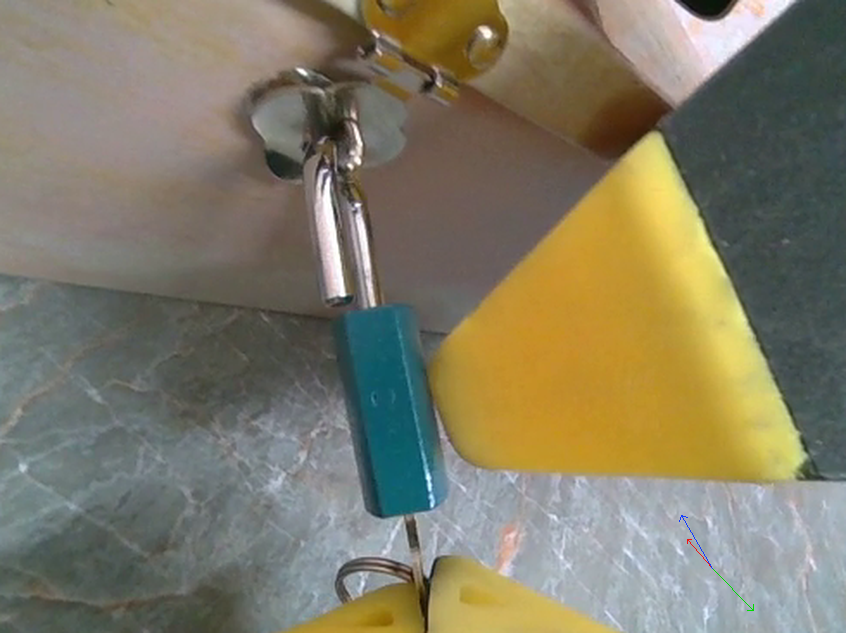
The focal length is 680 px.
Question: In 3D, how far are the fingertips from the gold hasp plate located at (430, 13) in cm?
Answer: Approximately 7.3 cm.

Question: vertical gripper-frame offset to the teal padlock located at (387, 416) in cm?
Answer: 2.9 cm up relative to the gripper axis.

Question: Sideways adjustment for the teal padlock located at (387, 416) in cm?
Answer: 0.5 cm to the left, approximately.

